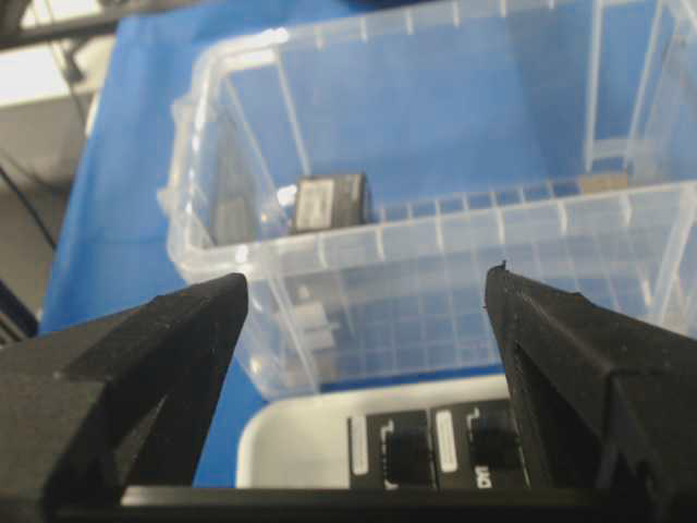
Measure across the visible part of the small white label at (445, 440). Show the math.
Actual span: about 3.6 cm
Endpoints: (443, 410), (449, 472)
Apparent span = sqrt((449 - 443)^2 + (472 - 410)^2) = 62 px
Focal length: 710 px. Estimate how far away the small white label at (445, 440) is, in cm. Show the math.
Depth = focal length * actual span / apparent span = 710 * 3.6 / 62 = 41.2 cm
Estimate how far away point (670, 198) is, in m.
0.343
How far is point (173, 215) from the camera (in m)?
0.394
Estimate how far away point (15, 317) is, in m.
0.507
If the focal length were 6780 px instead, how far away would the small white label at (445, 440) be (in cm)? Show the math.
Depth = focal length * actual span / apparent span = 6780 * 3.6 / 62 = 393.7 cm
